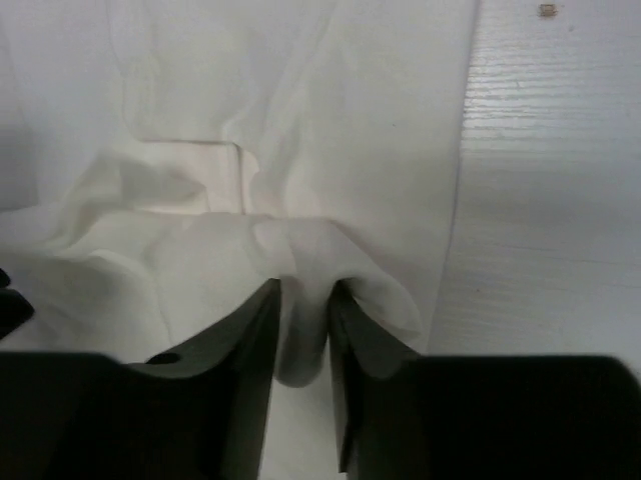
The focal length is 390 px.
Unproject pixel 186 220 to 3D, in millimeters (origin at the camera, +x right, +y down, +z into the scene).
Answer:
(-71, -14, 208)

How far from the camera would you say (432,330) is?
185mm

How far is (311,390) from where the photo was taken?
210 mm

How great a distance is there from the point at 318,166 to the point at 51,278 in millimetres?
188

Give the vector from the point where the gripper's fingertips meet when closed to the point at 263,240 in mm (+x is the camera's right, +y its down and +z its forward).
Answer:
(-21, -19, 39)

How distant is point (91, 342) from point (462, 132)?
245mm

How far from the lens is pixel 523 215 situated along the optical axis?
163 millimetres

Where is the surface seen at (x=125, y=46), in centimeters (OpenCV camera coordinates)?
(-9.8, -10.0, 19.4)

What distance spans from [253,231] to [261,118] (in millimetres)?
54

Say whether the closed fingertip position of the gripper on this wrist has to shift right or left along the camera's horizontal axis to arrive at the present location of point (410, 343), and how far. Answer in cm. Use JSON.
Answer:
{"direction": "right", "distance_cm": 4.9}

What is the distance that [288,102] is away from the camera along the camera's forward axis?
17.8cm

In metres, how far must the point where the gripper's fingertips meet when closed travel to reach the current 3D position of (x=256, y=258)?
0.048

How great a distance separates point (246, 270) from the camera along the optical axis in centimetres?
19.5

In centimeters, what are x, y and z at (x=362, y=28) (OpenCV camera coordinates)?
(1.7, -9.1, 16.3)

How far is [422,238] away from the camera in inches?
6.91

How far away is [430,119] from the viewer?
0.164 m

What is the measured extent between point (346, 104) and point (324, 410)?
0.156 m

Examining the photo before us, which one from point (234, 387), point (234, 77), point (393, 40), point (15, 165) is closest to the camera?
point (234, 387)

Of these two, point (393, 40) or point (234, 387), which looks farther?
point (393, 40)

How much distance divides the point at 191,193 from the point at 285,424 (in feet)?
0.451

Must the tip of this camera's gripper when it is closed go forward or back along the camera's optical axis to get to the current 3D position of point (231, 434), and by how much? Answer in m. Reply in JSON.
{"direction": "back", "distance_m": 0.076}

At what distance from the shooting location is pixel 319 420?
21.2 cm

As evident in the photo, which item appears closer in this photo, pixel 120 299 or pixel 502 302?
pixel 502 302

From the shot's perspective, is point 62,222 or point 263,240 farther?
point 62,222

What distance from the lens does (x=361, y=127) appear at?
172 millimetres

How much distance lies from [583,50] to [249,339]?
0.158m

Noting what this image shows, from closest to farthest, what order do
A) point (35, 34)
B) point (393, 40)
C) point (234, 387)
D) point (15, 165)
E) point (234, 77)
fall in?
point (234, 387), point (393, 40), point (234, 77), point (35, 34), point (15, 165)
